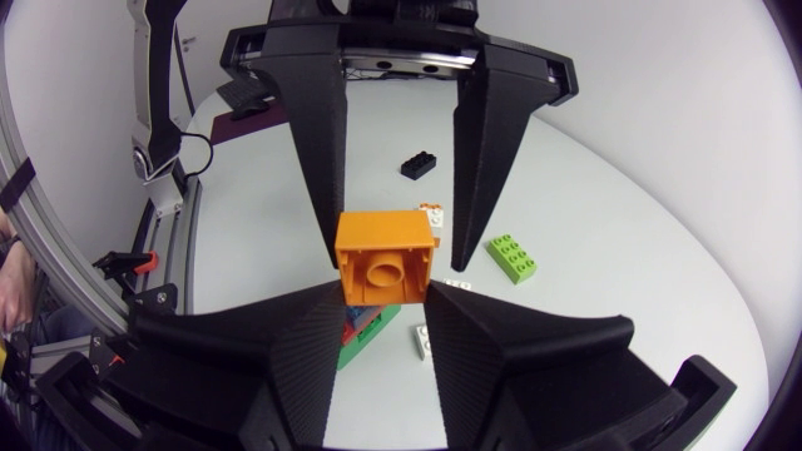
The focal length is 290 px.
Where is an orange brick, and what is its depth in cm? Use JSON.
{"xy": [385, 256], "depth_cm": 10.0}
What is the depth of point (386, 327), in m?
0.28
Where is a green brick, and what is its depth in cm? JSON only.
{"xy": [514, 256], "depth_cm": 32.0}
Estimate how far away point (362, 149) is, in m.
0.56
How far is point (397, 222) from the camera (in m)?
0.10
